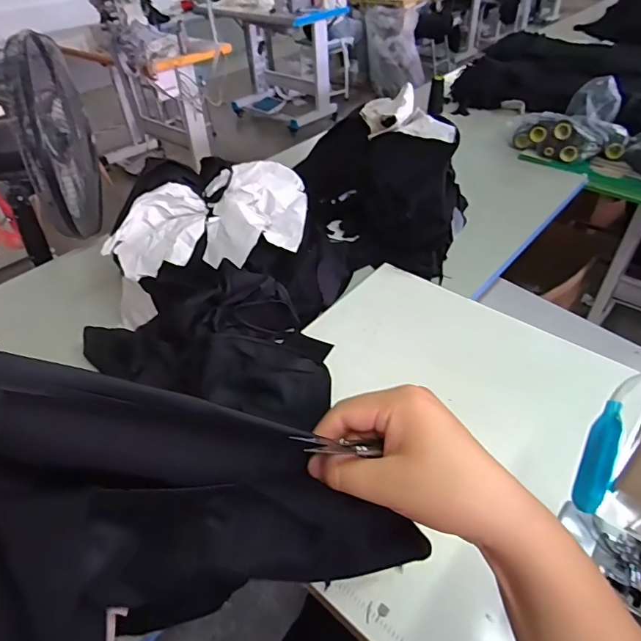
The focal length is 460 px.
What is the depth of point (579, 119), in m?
1.242
